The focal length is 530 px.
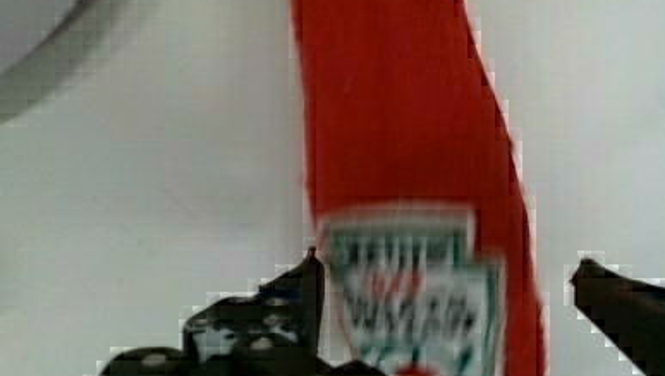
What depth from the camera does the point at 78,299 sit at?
0.196 m

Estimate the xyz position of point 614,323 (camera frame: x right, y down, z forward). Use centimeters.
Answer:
(7.9, 3.8, 14.8)

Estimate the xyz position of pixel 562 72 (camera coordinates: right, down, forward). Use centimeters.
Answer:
(8.3, -4.2, 19.0)

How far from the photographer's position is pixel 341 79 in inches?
6.85

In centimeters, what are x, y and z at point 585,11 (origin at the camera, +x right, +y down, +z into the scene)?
(9.1, -6.4, 18.8)

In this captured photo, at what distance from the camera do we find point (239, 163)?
19.5 cm

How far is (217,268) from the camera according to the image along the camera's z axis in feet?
0.641

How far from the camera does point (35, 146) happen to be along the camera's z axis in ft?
0.641

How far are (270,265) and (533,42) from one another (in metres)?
0.126

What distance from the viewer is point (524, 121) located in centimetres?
19.3

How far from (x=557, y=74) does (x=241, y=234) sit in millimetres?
129

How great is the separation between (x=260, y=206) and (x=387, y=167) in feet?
0.175

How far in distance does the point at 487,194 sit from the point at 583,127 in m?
0.053

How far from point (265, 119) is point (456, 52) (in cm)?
7.1

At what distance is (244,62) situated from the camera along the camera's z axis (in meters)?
0.192

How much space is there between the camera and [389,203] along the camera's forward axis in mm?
169

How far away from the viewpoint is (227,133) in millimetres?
194

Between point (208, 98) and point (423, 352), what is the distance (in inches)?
4.50
